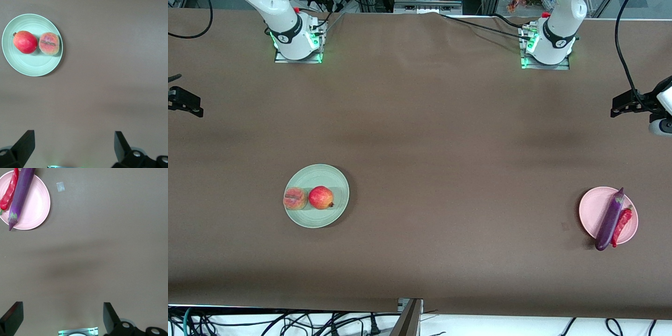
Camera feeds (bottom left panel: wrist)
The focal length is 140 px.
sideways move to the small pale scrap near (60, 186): 1.4 inches to the left
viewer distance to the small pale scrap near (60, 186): 19.3 inches
